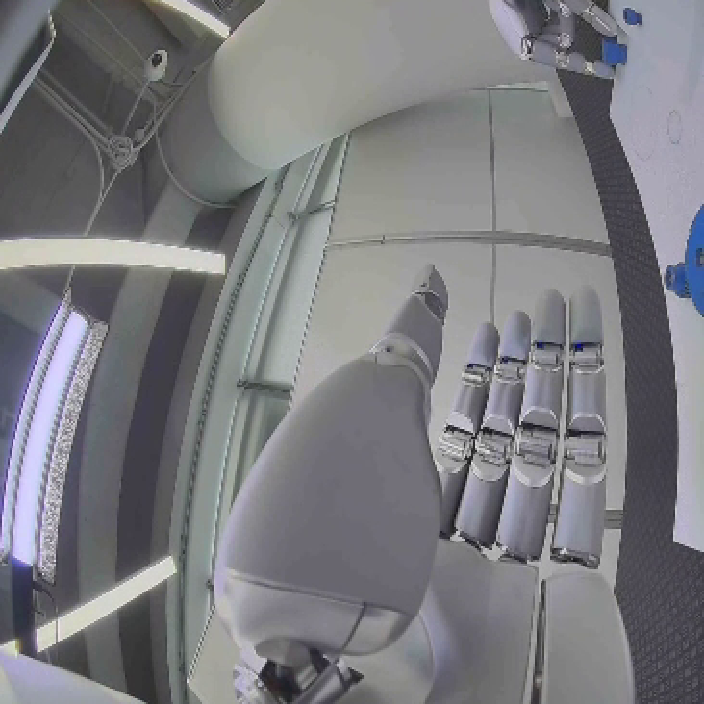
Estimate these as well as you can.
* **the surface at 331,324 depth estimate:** 1318mm
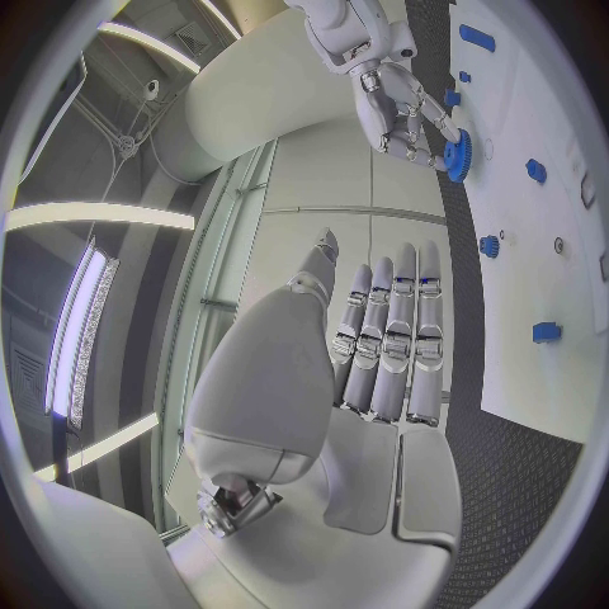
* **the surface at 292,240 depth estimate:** 1214mm
